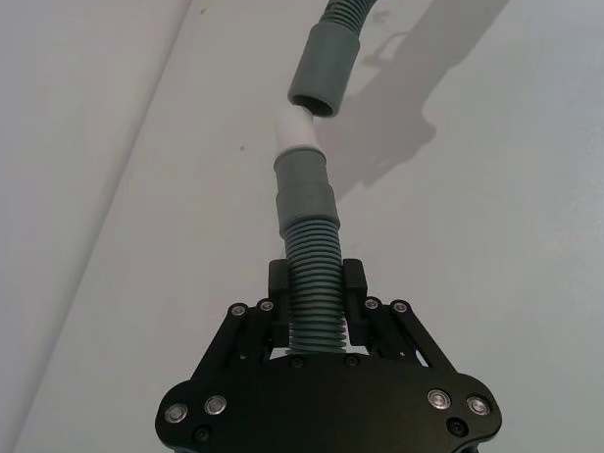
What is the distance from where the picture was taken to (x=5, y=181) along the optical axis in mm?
327

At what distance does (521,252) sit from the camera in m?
0.23

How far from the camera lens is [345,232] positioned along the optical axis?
268mm

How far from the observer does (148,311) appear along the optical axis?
0.28 metres

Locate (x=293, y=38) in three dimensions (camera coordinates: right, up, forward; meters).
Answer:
(-0.009, 0.203, 0.415)

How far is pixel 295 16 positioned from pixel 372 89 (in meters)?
0.17

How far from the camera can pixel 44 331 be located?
300 millimetres

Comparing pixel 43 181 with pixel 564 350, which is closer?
pixel 564 350

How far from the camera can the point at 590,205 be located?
0.752ft

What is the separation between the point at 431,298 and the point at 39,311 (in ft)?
1.00

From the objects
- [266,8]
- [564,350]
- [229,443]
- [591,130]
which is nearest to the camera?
[229,443]

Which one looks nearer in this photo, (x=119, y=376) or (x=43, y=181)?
(x=119, y=376)

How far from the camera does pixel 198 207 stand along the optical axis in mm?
322

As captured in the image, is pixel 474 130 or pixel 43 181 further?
pixel 43 181

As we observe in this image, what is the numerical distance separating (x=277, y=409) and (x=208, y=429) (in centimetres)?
1.6

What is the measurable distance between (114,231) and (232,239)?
11.9cm

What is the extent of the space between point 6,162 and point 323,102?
299 mm

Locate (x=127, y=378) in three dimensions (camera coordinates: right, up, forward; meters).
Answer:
(-0.116, -0.102, 0.256)

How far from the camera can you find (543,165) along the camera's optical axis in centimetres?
25.2

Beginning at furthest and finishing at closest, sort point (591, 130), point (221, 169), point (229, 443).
point (221, 169), point (591, 130), point (229, 443)

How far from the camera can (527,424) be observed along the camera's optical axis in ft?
0.60

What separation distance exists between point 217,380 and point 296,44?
1.275 ft

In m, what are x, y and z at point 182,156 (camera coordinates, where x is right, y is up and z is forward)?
(-0.112, 0.066, 0.364)
